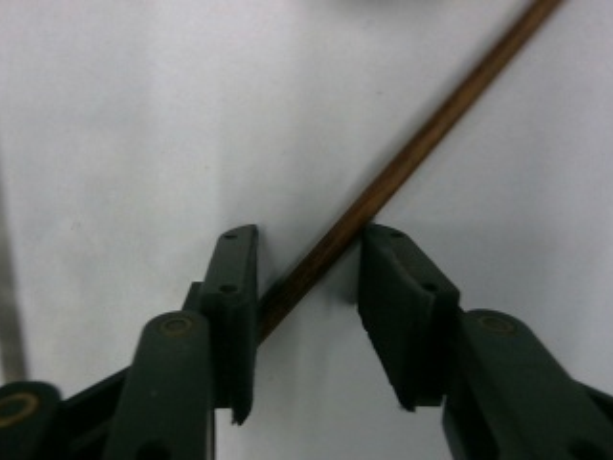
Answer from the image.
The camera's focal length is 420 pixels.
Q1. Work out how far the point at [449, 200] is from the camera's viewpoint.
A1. 104 mm

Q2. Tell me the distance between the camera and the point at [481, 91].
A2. 98 mm

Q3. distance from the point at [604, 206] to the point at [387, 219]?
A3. 53 mm

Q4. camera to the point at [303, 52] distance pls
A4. 93 mm

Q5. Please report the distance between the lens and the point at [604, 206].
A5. 107 mm

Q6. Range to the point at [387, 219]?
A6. 105 mm

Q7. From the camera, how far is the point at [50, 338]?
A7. 108 mm

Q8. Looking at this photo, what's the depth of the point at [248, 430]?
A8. 119 mm

